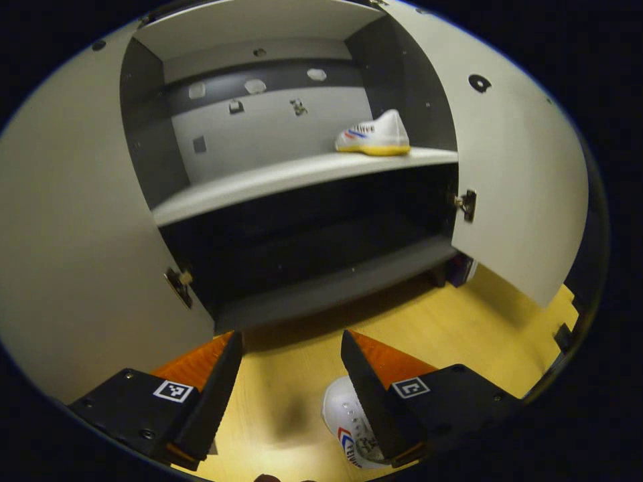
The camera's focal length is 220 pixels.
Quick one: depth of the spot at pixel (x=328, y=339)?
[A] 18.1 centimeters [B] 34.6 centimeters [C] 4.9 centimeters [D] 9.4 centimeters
B

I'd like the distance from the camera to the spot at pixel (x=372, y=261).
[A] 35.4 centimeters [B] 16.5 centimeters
A

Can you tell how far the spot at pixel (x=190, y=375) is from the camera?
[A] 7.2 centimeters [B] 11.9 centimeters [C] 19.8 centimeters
A

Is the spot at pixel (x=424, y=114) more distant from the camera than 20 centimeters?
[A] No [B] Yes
B

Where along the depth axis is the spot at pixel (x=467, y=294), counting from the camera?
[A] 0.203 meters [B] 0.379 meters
B

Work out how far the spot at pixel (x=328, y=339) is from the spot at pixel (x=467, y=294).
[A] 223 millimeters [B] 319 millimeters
B

